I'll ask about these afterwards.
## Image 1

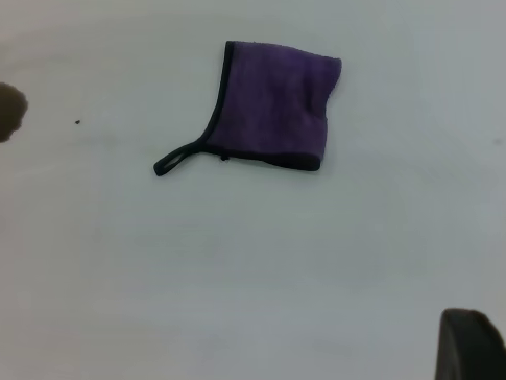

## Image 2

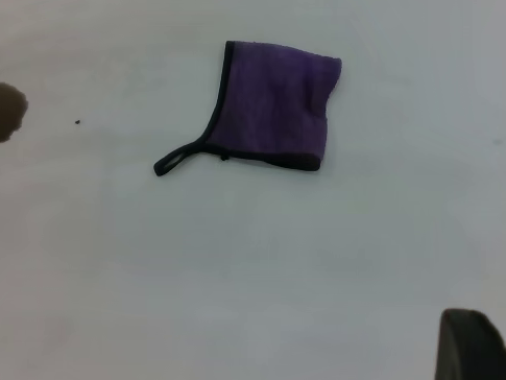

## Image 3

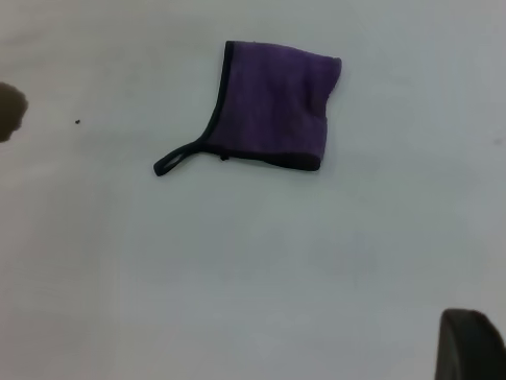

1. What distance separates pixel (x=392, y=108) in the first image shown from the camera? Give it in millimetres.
589mm or so.
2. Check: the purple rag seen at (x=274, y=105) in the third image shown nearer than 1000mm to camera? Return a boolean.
True
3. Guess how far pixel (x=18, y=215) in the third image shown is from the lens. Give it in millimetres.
543mm, roughly.
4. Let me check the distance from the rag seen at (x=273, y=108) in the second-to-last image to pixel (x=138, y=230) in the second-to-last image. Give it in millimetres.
Close to 163mm.
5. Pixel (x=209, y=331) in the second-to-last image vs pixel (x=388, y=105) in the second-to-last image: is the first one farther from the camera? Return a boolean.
False
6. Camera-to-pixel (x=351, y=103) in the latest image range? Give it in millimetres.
Approximately 592mm.
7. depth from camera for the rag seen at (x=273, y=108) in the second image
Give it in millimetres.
The depth is 576mm.
